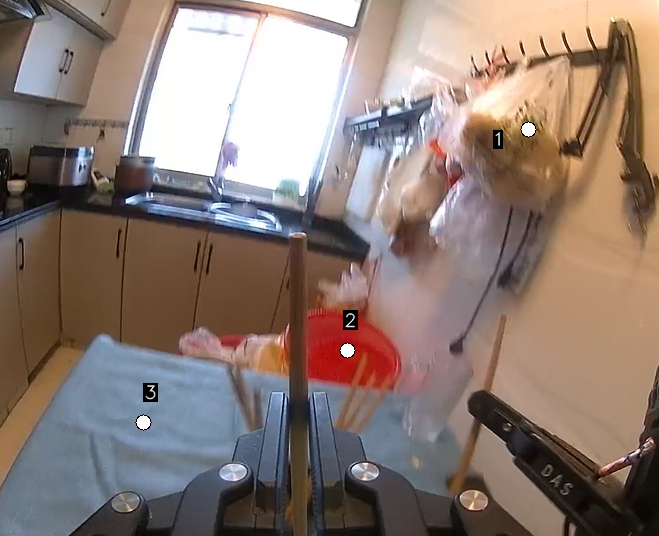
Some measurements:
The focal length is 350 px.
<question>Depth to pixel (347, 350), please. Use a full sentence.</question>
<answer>Seen from the camera, pixel (347, 350) lies at a depth of 42.5 inches.</answer>
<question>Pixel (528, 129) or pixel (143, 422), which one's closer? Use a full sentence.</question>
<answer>Of pixel (143, 422) and pixel (528, 129), the camera is closer to pixel (143, 422).</answer>
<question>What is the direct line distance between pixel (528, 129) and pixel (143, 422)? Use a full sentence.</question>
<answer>Measured in 3D, the distance from pixel (528, 129) to pixel (143, 422) is 31.9 inches.</answer>
